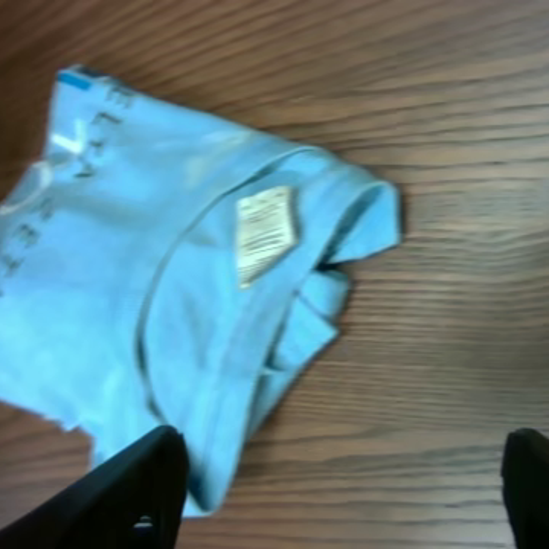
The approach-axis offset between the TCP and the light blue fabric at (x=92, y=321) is 132 millimetres.
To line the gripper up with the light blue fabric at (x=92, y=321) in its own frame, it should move 121 millimetres to the left and 48 millimetres down.
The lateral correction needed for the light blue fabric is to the left.
